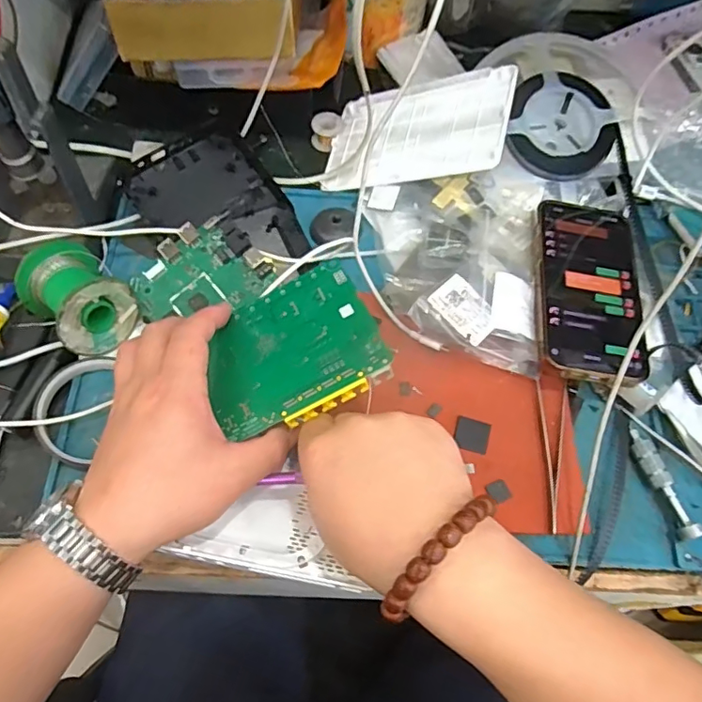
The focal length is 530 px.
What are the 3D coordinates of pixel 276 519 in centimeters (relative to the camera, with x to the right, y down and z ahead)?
(-5.2, 11.9, 35.6)

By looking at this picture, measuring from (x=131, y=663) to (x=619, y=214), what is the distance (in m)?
0.611

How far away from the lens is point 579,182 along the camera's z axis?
50.6cm

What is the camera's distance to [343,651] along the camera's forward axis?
0.582 meters

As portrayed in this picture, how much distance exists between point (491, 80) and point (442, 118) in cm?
4.7

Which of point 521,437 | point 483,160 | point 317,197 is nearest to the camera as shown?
point 521,437

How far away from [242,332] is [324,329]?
2.34 inches

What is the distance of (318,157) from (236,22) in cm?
13.0

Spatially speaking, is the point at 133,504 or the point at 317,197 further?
the point at 317,197

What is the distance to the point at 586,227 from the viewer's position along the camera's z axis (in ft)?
1.560

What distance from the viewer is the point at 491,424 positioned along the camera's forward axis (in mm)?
404

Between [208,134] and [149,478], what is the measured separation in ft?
1.106

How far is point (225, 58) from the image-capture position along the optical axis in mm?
497

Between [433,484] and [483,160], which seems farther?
[483,160]

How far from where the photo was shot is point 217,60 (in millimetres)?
499

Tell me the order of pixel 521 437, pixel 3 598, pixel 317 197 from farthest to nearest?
1. pixel 317 197
2. pixel 521 437
3. pixel 3 598

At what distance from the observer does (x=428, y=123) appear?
50.9cm

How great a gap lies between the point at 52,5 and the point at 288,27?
0.907ft

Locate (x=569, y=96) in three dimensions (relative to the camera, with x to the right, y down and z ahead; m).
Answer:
(0.187, -0.213, 0.516)

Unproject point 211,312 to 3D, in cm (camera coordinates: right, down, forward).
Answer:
(-9.0, -2.2, 34.8)

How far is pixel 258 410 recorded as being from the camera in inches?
13.22

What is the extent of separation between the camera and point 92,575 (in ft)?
0.862

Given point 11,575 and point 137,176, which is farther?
point 137,176
